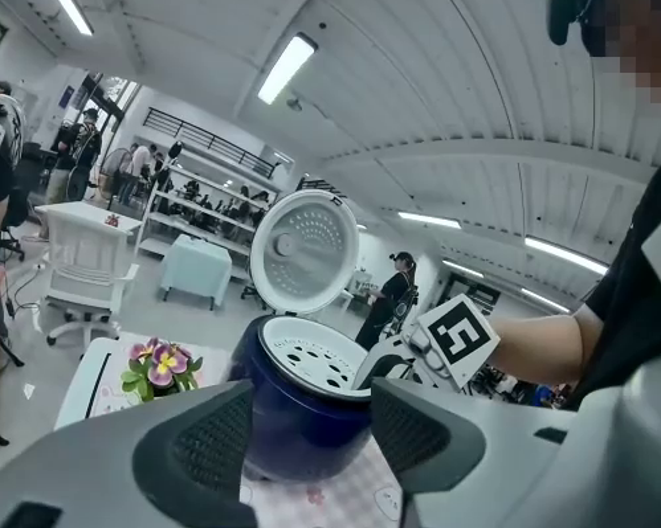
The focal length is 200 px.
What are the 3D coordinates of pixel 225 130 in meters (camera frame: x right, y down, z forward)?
(-2.027, -2.756, 3.376)

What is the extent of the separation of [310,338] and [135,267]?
1.352 m

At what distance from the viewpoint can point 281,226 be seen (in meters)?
0.367

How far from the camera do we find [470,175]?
2357 mm

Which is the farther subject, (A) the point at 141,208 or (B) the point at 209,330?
(A) the point at 141,208

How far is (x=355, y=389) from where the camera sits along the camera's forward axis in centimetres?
25.4

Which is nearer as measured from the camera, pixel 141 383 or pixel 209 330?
pixel 141 383

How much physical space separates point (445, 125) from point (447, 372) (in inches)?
100.76

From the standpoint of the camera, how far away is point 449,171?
2524mm

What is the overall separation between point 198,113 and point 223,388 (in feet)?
15.962

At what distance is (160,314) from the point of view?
1.460 meters

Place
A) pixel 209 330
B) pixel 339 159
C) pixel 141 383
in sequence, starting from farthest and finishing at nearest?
1. pixel 339 159
2. pixel 209 330
3. pixel 141 383

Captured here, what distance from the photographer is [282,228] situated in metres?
0.369

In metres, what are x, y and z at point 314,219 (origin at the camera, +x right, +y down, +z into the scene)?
(-0.032, -0.094, 0.412)

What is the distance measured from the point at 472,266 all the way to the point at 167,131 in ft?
23.519

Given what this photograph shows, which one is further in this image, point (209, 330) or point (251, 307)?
point (251, 307)

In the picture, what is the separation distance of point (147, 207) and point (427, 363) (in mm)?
3470

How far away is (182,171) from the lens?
7.836ft

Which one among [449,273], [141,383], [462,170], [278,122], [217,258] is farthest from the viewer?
[449,273]

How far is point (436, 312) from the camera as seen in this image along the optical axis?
0.717 ft

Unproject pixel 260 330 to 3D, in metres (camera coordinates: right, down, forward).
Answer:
(-0.108, 0.102, 0.288)

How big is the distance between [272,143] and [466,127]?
3.106 metres

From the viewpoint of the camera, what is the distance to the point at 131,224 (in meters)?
1.143
